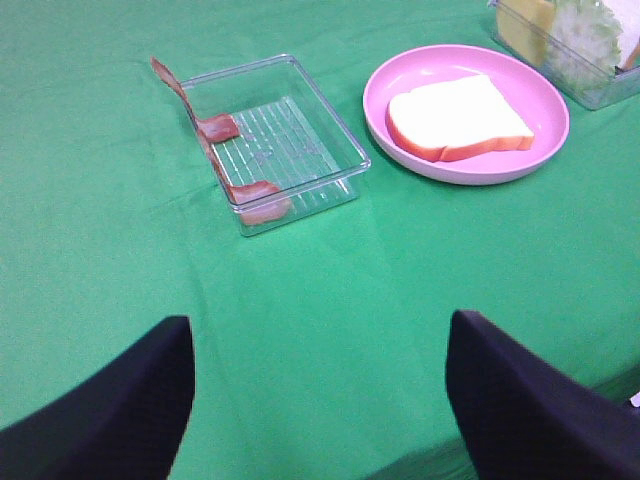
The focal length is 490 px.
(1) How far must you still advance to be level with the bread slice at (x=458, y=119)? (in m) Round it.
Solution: Approx. 0.41m
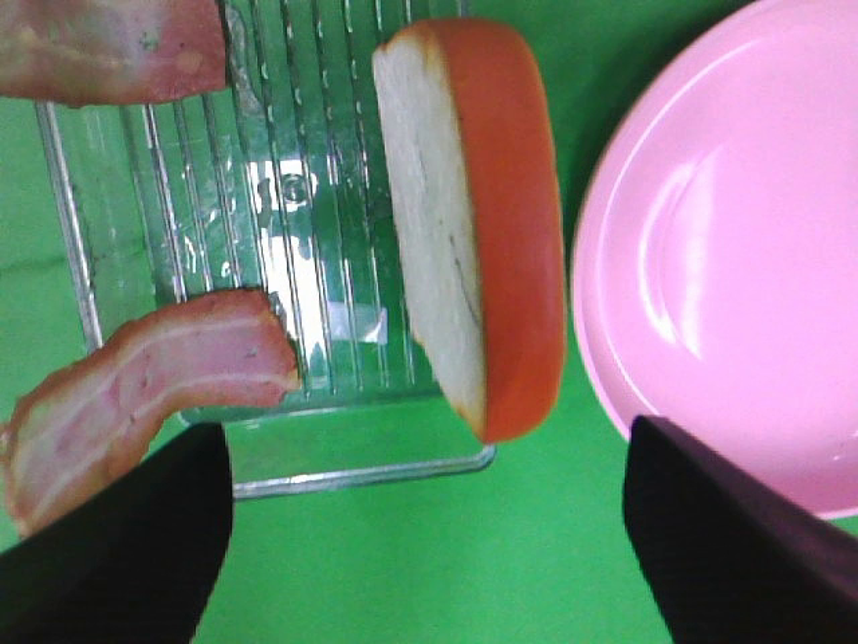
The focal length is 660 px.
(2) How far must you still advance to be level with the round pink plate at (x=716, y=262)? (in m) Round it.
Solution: Approx. 0.15m
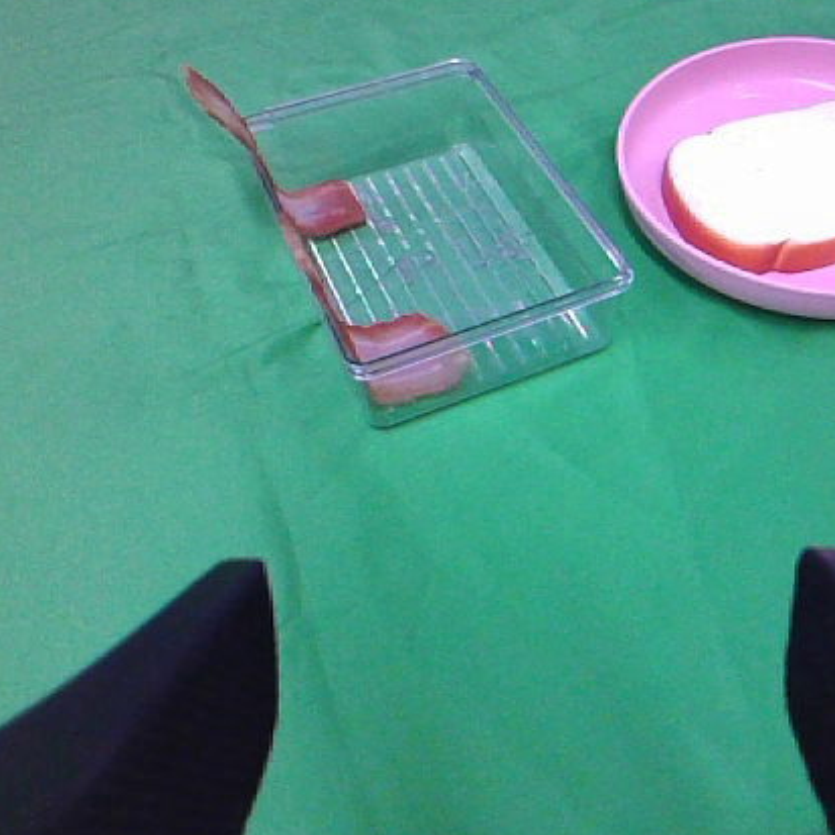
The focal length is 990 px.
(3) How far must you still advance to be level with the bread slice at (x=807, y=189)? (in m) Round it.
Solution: Approx. 0.40m
